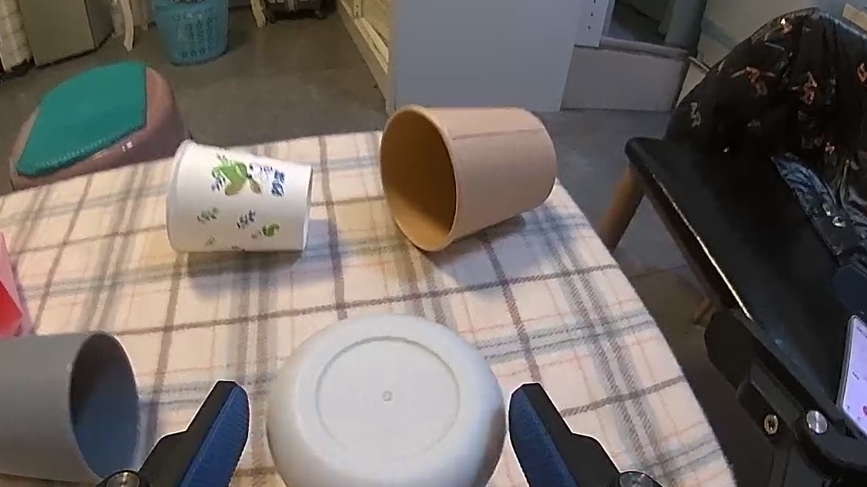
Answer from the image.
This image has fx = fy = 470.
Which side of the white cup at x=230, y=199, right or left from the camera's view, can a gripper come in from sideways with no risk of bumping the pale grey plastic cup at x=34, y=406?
Right.
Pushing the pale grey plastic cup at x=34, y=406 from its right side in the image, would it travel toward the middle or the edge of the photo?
The edge.
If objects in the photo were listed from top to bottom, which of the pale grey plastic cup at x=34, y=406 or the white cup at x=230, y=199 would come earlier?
The white cup.
